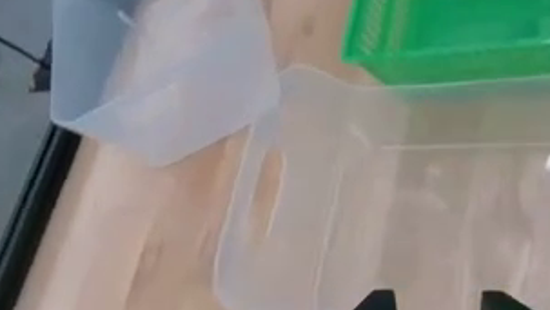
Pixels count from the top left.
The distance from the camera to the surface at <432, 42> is 0.39 metres.
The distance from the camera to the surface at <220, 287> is 0.39 metres.
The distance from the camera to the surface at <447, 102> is 0.36 metres.
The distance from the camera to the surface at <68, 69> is 0.47 metres.
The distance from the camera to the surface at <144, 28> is 0.58 metres.
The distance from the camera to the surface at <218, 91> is 0.42 metres.
